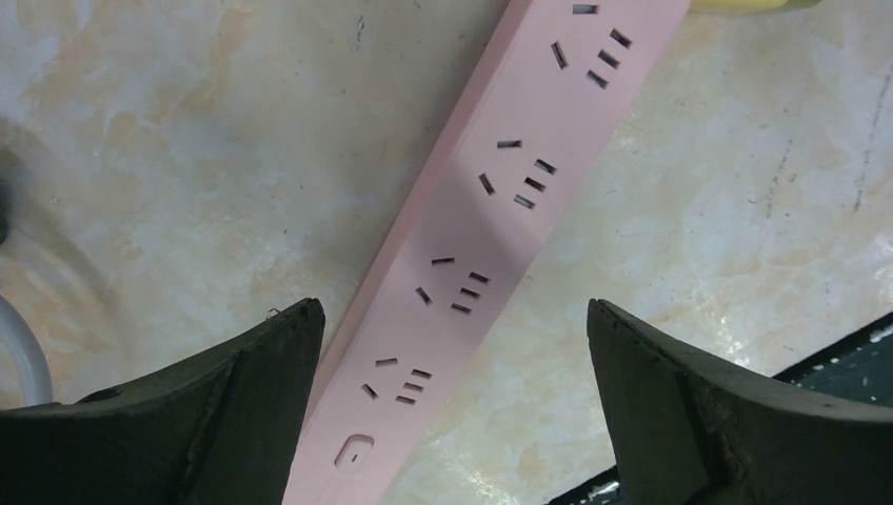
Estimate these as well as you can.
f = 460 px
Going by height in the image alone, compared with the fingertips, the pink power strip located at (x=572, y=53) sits higher.
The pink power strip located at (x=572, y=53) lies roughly 86 mm from the fingertips.
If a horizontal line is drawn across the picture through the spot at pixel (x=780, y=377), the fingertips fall above it.
